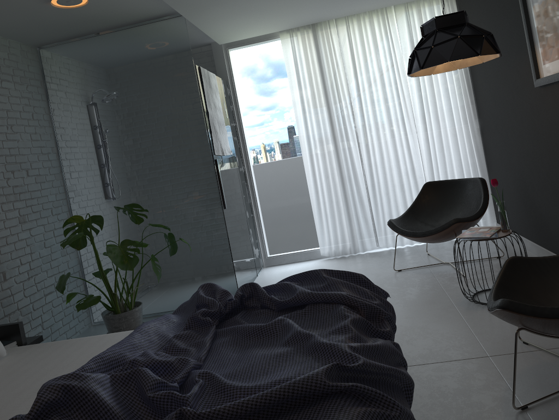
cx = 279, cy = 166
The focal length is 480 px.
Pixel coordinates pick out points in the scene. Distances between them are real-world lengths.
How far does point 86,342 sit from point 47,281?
1.62 meters

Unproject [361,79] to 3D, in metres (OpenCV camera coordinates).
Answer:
(0.86, -0.91, 5.06)

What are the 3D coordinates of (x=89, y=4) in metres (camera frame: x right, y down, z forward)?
(-1.40, -1.19, 3.56)

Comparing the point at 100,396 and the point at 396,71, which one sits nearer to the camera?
the point at 100,396

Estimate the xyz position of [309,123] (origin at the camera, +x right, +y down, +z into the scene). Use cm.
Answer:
(32, -46, 521)

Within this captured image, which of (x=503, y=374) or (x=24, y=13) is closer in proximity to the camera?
(x=503, y=374)

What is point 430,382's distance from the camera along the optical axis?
2320 millimetres

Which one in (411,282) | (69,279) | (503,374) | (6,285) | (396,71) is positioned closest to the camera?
(503,374)

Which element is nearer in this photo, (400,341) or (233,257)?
(400,341)

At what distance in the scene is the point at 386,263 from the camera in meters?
4.58

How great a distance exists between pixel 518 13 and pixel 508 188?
163cm

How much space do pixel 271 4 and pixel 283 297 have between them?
279 centimetres

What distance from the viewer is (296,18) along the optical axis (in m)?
4.71

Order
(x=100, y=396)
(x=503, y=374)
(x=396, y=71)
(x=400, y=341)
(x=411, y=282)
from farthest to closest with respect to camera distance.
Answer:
(x=396, y=71) → (x=411, y=282) → (x=400, y=341) → (x=503, y=374) → (x=100, y=396)

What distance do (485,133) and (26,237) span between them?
4.24 metres

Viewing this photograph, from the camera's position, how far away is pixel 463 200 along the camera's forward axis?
170 inches

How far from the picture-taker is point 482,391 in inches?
85.0

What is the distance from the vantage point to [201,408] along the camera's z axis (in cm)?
145

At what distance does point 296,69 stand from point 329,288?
3384 mm

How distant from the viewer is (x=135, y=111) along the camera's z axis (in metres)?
4.23

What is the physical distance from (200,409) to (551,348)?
6.22ft

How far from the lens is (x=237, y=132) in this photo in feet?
17.5

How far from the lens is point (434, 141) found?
5.03m
